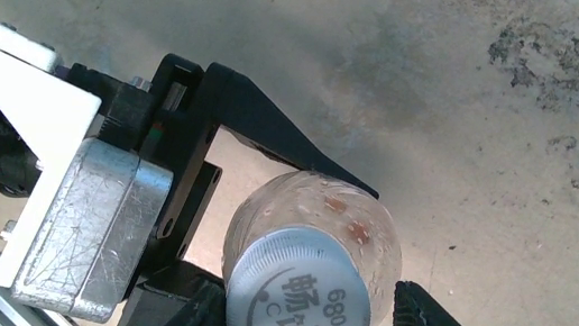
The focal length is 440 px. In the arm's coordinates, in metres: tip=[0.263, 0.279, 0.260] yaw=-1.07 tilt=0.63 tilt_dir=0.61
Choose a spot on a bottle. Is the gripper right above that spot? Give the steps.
Bottle: pixel (313, 260)
Going straight down, the gripper lands at: (312, 307)
Offset right in the image: about 0.001 m
Offset up in the image: about 0.010 m
Image right, in the arm's axes = (cos(yaw), sin(yaw)) = (cos(-1.07), sin(-1.07)) = (0.480, -0.877)
Image up, in the arm's axes = (-sin(yaw), cos(yaw)) = (0.877, 0.480)
Move = offset right * image right + offset up * image up = 0.001 * (0.480, -0.877) + 0.010 * (0.877, 0.480) = (0.009, 0.004) m
Goal = tip + move = (0.263, 0.279) + (0.009, 0.004) = (0.272, 0.283) m
Distance to move = sqrt(0.009^2 + 0.004^2) = 0.010 m
Lined up (within 0.02 m)? 0.010 < 0.02, so yes
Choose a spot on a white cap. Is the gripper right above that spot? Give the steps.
White cap: pixel (299, 302)
Going straight down, the gripper lands at: (312, 307)
Offset right in the image: about -0.003 m
Offset up in the image: about 0.001 m
Image right, in the arm's axes = (cos(yaw), sin(yaw)) = (cos(-1.07), sin(-1.07)) = (0.480, -0.877)
Image up, in the arm's axes = (-sin(yaw), cos(yaw)) = (0.877, 0.480)
Move = offset right * image right + offset up * image up = -0.003 * (0.480, -0.877) + 0.001 * (0.877, 0.480) = (-0.001, 0.003) m
Goal = tip + move = (0.263, 0.279) + (-0.001, 0.003) = (0.262, 0.282) m
Distance to move = sqrt((-0.001)^2 + 0.003^2) = 0.003 m
Lined up (within 0.02 m)? 0.003 < 0.02, so yes
